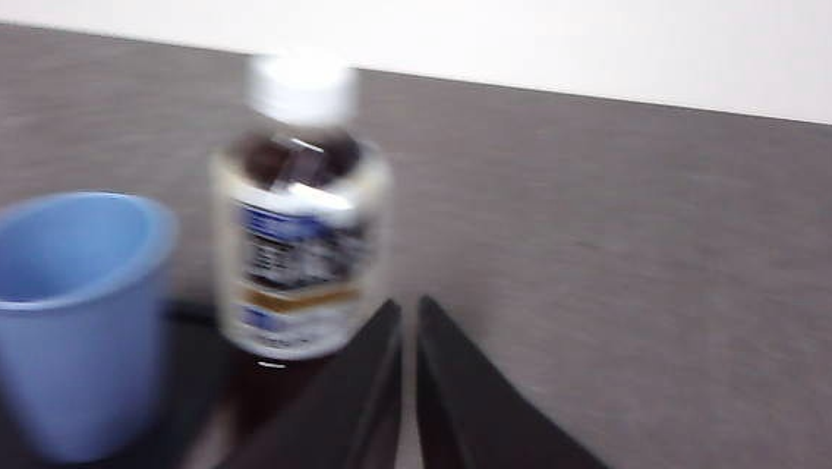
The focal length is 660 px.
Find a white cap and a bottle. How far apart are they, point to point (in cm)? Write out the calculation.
White cap: at (308, 91), depth ~ 22.4 cm
Bottle: at (301, 186), depth ~ 22.5 cm
Offset across the image ~ 3.3 cm
Depth offset = 22.5 - 22.4 = 0.1 cm
Total distance = sqrt(offset across the image**2 + depth offset**2) = sqrt(3.3**2 + 0.1**2) = 3.3 cm
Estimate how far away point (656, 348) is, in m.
0.410
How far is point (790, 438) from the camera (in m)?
0.357
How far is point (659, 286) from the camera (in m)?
0.461
